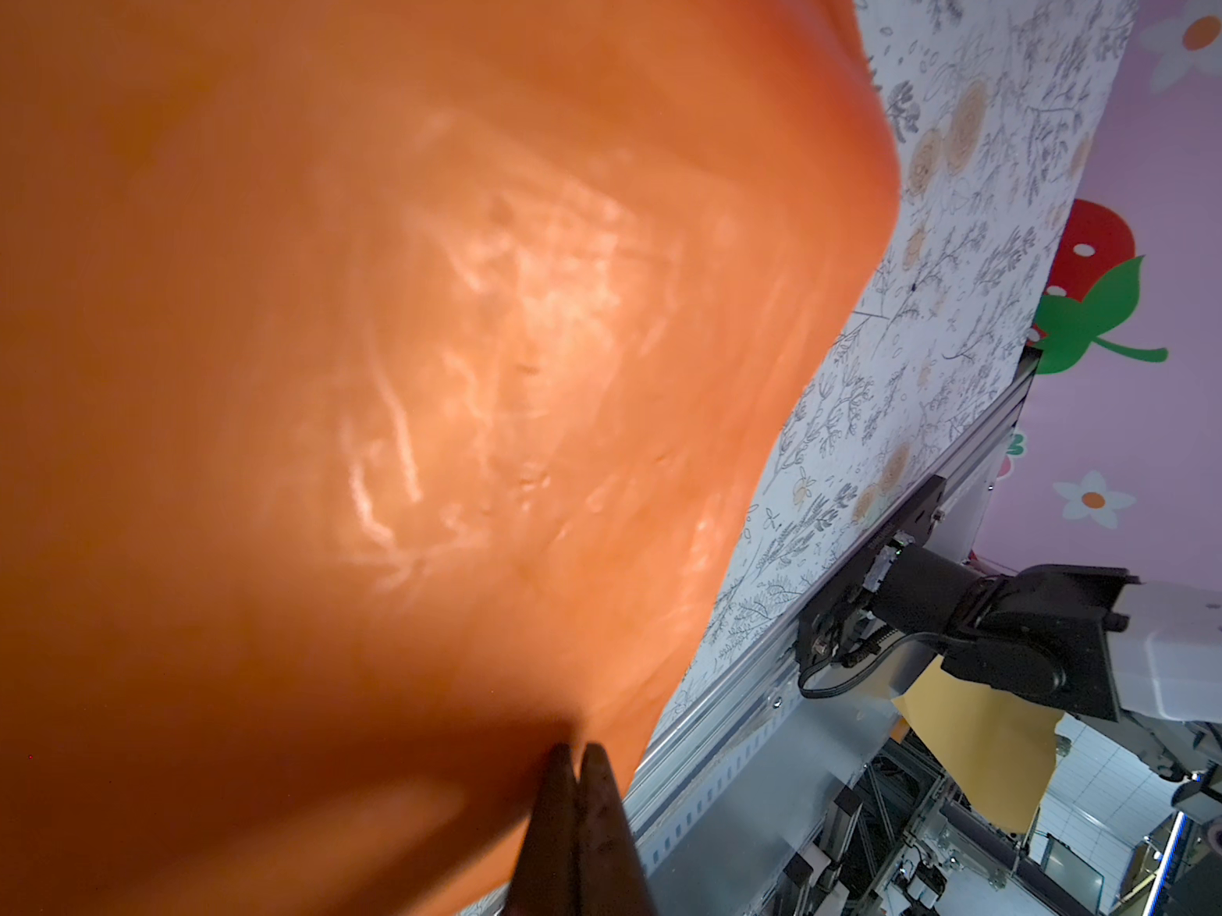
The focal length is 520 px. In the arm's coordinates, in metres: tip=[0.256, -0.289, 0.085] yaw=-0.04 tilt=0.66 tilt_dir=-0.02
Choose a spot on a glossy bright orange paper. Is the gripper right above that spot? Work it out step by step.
Glossy bright orange paper: pixel (359, 293)
Going straight down, the gripper lands at: (402, 559)
Error right in the picture ≈ -0.025 m
Error up in the picture ≈ 0.080 m
Picture right, in the arm's axes = (cos(yaw), sin(yaw)) = (cos(-0.04), sin(-0.04)) = (0.999, -0.040)
Picture up, in the arm's axes = (-sin(yaw), cos(yaw)) = (0.040, 0.999)
Move = error right · picture right + error up · picture up = -0.025 · (0.999, -0.040) + 0.080 · (0.040, 0.999) = (-0.022, 0.081) m
New position = tip + move = (0.256, -0.289) + (-0.022, 0.081) = (0.234, -0.208) m
Distance to move = √((-0.022)² + 0.081²) = 0.084 m
Lined up (within 0.02 m)? 0.084 ≥ 0.02, so no
